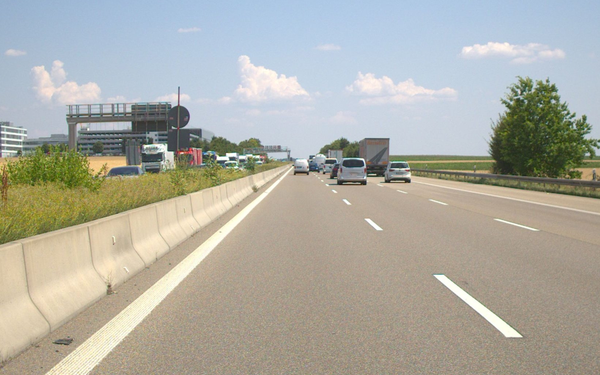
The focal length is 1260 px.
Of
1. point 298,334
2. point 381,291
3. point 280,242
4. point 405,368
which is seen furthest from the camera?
point 280,242

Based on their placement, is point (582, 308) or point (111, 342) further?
point (582, 308)

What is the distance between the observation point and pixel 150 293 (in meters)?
14.8

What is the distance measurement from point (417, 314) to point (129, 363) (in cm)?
409

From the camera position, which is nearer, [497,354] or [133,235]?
[497,354]

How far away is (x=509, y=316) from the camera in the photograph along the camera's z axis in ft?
41.8

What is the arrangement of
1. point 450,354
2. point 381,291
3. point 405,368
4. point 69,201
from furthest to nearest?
point 69,201
point 381,291
point 450,354
point 405,368

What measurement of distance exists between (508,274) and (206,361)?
8.66 meters

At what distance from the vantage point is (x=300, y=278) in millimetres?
16843

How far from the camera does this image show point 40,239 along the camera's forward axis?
481 inches

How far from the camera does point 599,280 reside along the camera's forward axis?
16769 millimetres

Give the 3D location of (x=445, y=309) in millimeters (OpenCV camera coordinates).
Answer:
(1574, 1315, 13557)

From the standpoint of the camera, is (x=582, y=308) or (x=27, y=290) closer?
(x=27, y=290)

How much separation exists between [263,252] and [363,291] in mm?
6528

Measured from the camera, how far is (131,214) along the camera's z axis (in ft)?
60.1

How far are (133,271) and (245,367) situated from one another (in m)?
6.88

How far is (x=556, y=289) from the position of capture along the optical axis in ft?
51.0

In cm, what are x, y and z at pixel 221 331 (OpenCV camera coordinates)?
(-73, 133, 1169)

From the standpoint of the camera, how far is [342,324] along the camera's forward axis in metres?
12.1

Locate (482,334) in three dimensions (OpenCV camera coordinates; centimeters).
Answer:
(165, 133, 1138)

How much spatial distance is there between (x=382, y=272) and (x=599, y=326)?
6014 millimetres

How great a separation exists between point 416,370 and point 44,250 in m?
4.04

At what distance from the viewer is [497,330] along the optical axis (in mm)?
11659
